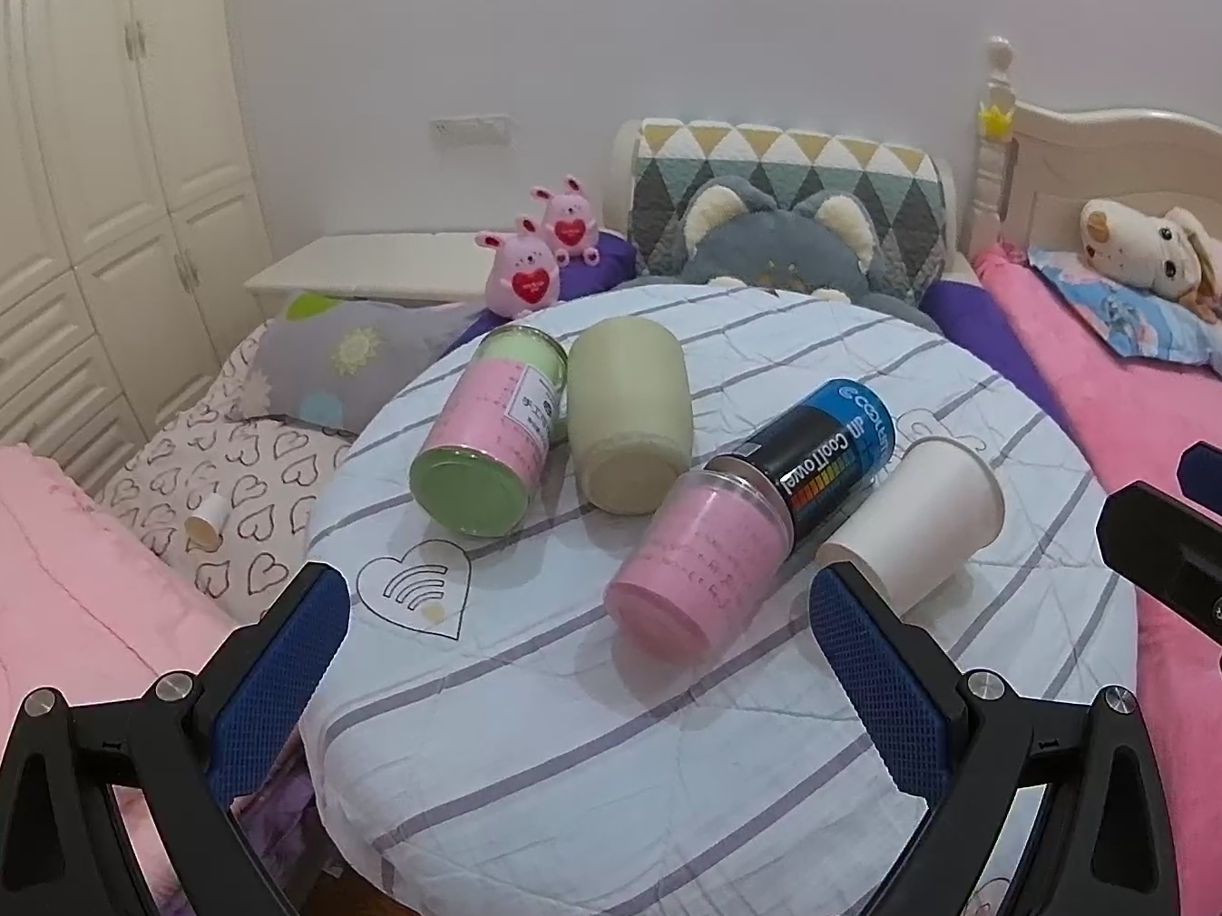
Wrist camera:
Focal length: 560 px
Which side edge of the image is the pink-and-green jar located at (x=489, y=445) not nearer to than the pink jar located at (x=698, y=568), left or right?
right
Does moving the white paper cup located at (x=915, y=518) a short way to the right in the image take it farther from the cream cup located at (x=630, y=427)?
yes
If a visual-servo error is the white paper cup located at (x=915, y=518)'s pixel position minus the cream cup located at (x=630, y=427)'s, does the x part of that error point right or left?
right
